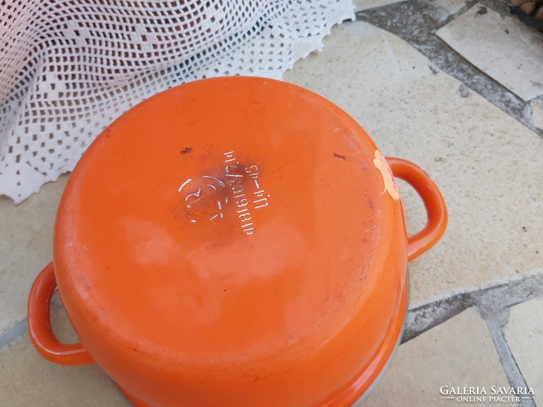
How far back from the lens is the orange handle loop at (428, 202)? Give it in centimeters. 50.8 cm
